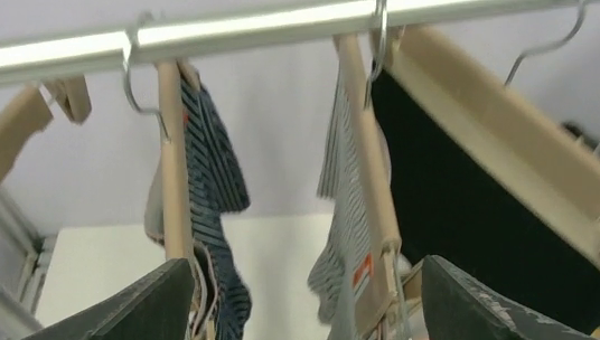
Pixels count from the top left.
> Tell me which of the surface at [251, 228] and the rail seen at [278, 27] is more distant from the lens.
the surface at [251, 228]
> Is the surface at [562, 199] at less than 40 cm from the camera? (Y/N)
Y
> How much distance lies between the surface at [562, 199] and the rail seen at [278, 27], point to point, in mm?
198 mm
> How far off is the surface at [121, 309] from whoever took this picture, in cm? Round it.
10 cm
